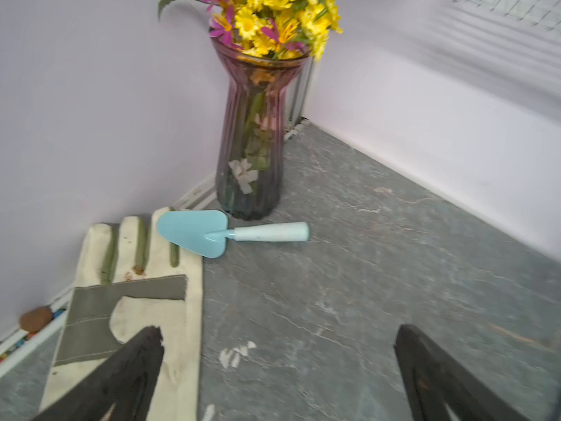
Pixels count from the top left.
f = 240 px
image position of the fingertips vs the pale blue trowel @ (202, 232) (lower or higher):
lower
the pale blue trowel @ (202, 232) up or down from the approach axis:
down
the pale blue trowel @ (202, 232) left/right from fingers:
left: 4 in
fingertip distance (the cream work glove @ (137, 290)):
10 in
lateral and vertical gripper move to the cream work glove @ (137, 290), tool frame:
left: 6 in, down: 5 in
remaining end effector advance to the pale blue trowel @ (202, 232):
8 in
